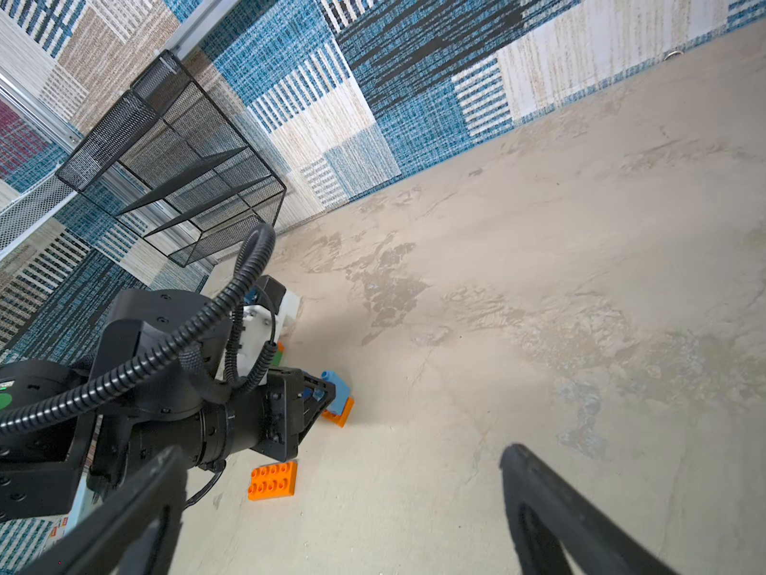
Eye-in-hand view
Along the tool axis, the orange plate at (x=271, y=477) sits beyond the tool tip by 19 cm.
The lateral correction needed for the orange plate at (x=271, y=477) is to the left.
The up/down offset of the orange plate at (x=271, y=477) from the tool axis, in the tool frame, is 28 cm down.
